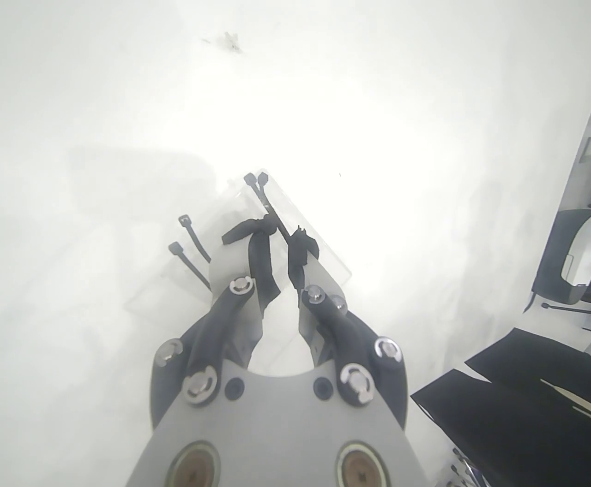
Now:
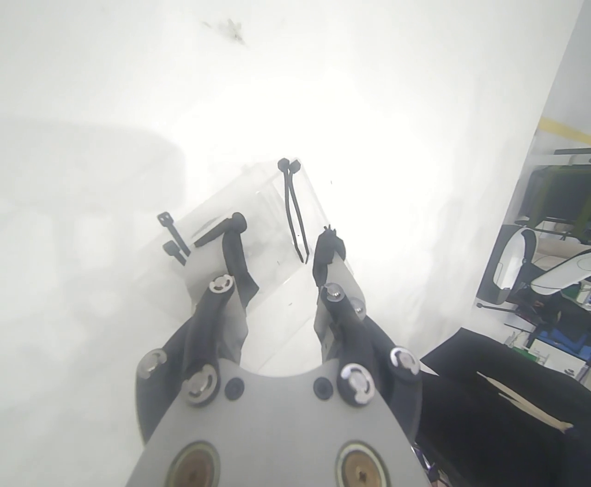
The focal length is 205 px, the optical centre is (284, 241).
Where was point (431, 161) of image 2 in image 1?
[455, 142]
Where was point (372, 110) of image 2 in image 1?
[379, 97]
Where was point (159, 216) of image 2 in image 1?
[179, 218]
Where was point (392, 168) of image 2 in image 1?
[408, 154]
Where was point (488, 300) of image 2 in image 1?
[557, 300]
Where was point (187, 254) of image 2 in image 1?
[204, 252]
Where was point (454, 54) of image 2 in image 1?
[473, 23]
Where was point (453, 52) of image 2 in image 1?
[471, 22]
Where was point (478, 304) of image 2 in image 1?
[543, 304]
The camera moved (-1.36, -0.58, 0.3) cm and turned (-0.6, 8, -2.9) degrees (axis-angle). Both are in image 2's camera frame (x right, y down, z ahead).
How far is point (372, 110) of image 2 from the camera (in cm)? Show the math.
In image 1: (379, 97)
Lens distortion: small
Corrected for the turn = (379, 97) rotated by (0.6, -8, 2.9) degrees = (353, 106)
Parallax in x = 353 − 372 = -19 px
Pixels from centre = 353 − 284 = 69 px
Depth = (focal length × move right − pixels from centre × move ahead) ÷ parallax = (205 × (-1.36) − 69 × 0.3) ÷ (-19) = (-278.8 − 20.7) ÷ (-19) = -299.5 ÷ (-19) = 15.8 cm
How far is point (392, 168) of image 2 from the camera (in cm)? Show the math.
In image 1: (408, 154)
Lens distortion: small
Corrected for the turn = (408, 154) rotated by (0.6, -8, 2.9) degrees = (376, 163)
Parallax in x = 376 − 392 = -16 px
Pixels from centre = 376 − 284 = 92 px
Depth = (focal length × move right − pixels from centre × move ahead) ÷ parallax = (205 × (-1.36) − 92 × 0.3) ÷ (-16) = (-278.8 − 27.6) ÷ (-16) = -306.4 ÷ (-16) = 19.1 cm
